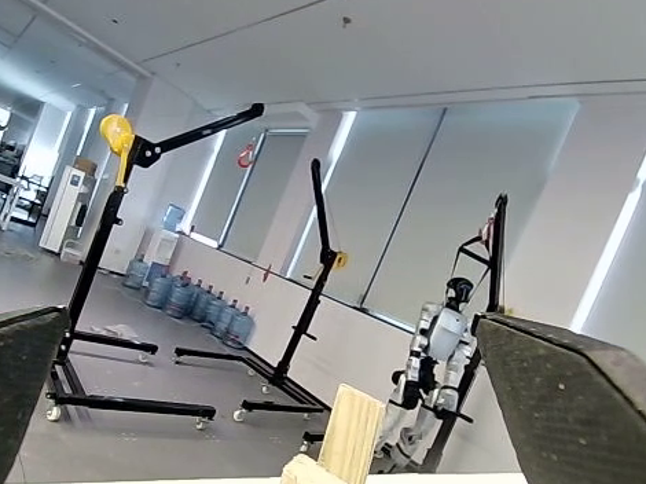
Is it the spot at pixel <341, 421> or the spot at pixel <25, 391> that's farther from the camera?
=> spot at pixel <341, 421>
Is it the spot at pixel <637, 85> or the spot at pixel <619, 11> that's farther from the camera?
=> spot at pixel <637, 85>
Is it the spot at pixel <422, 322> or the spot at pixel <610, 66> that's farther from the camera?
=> spot at pixel <610, 66>
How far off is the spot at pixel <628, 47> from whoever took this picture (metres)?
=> 2.41
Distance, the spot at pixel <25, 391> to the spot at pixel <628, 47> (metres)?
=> 3.01
